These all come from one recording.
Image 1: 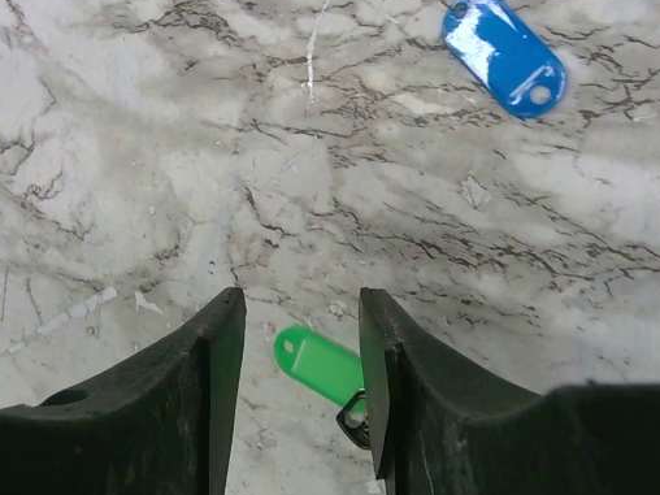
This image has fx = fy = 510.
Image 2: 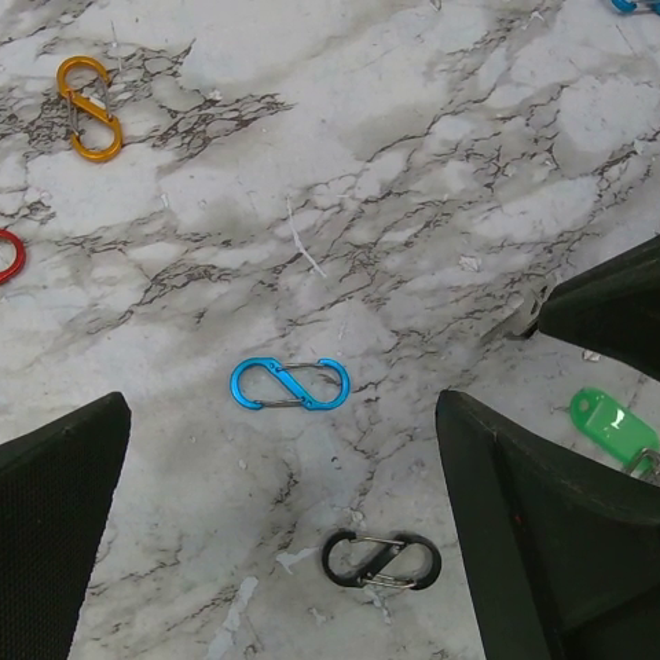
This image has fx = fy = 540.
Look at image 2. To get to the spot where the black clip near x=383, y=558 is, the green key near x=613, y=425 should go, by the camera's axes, 11.3 centimetres left, 5.2 centimetres down and 2.5 centimetres back.
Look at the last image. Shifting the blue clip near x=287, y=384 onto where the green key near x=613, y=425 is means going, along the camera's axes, 15.3 centimetres right, 2.1 centimetres down and 1.9 centimetres forward.
